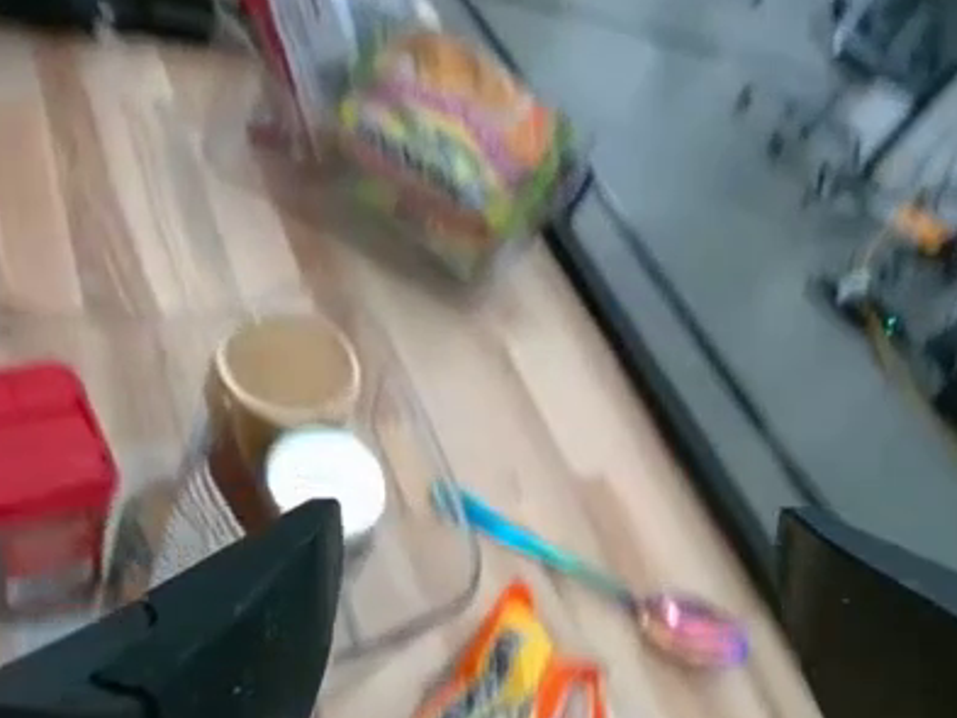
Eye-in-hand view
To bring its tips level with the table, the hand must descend 27.4 centimetres.
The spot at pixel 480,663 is 2.8 centimetres above the table.
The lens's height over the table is 35.5 centimetres.
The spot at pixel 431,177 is 8.3 centimetres above the table.
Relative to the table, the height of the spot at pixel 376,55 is 10.9 centimetres.
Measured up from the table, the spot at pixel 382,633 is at 0.0 centimetres.
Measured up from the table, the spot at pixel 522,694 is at 4.3 centimetres.
